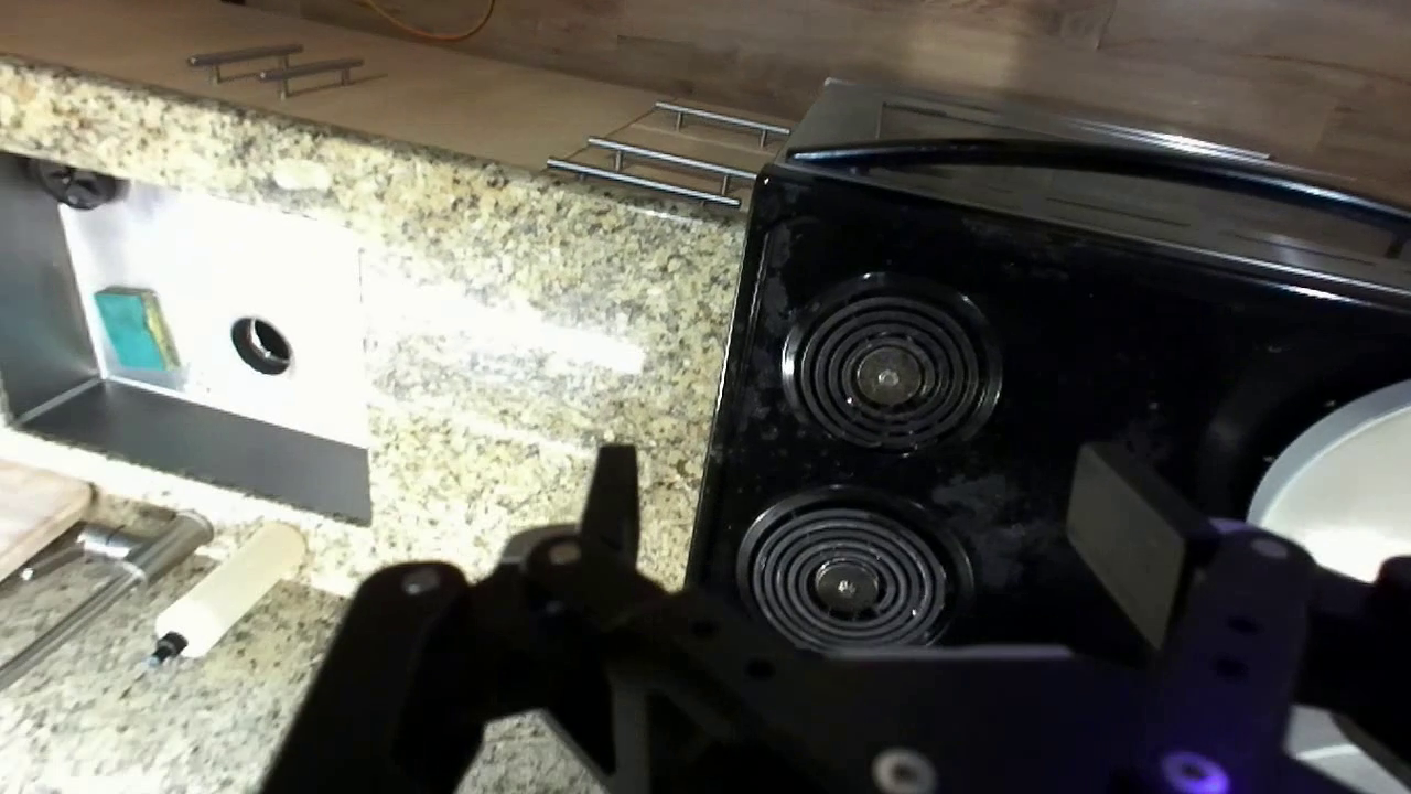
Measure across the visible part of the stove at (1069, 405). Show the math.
True size: about 47.5 cm
Edge pixels: (728, 346), (1286, 444)
Size in pixels = sqrt((1286 - 728)^2 + (444 - 346)^2) = 567 px
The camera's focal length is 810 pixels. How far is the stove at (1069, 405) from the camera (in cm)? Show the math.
Distance = focal length * true size / size in pixels = 810 * 47.5 / 567 = 67.9 cm
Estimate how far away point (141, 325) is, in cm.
106.3
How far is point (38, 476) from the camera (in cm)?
104.4
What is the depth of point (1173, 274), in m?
0.63
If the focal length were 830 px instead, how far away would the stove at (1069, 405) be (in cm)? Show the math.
Distance = focal length * true size / size in pixels = 830 * 47.5 / 567 = 69.5 cm
